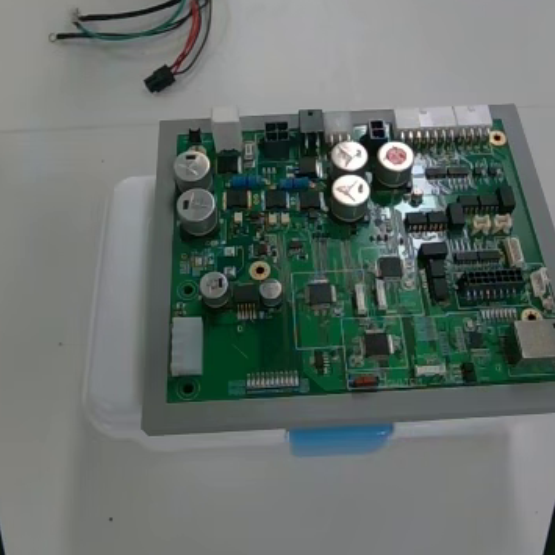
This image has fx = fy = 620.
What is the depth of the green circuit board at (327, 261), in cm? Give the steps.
Physical span ≈ 16.8 cm
Edge pixels: (173, 268), (540, 252)
Span in pixels = √((540 − 173)² + (268 − 252)²) = 367 px
Distance = focal length × physical span / span in pixels = 620 × 16.8 / 367 = 28.4 cm
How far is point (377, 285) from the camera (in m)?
0.276
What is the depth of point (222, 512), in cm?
36.4
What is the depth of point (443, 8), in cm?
58.6
